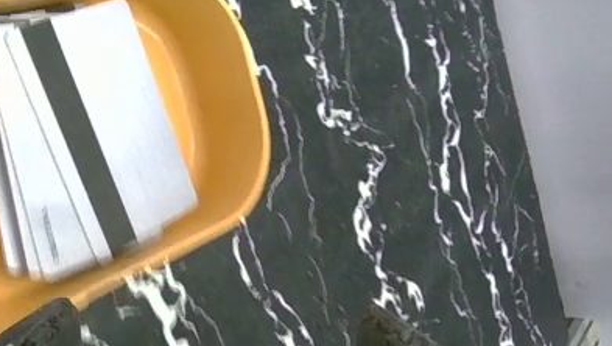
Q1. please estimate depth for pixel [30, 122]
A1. Around 0.219 metres.

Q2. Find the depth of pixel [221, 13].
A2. Around 0.273 metres.

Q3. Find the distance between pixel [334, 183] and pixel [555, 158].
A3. Around 0.311 metres.

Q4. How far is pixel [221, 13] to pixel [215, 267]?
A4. Around 0.118 metres.

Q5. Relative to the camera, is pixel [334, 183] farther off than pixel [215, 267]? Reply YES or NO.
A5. YES.

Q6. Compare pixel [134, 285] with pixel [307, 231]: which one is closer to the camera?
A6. Pixel [134, 285].

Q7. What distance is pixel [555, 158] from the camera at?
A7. Around 0.629 metres.

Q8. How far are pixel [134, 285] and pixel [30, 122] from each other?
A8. Around 0.092 metres.

